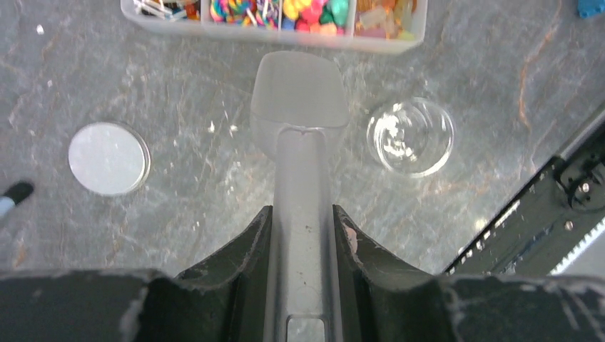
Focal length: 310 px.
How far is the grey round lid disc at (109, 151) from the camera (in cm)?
35.2
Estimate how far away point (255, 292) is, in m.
0.077
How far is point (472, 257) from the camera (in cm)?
41.5
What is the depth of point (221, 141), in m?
0.361
